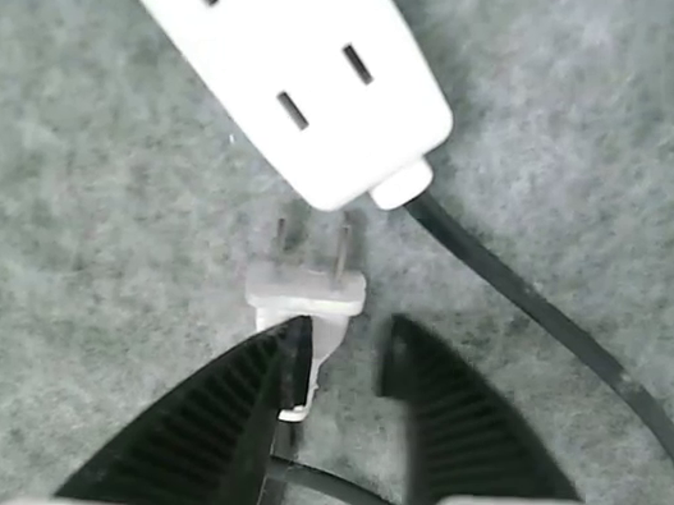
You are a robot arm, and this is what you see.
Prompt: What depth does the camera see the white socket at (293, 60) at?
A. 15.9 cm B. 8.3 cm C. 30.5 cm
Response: B

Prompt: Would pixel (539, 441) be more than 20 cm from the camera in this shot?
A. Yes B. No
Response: B

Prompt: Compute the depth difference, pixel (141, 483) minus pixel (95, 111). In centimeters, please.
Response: -2.1 cm

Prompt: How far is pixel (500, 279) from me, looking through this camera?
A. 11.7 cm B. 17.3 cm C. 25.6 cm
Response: A

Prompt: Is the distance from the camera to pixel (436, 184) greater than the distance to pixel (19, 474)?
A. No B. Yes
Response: A

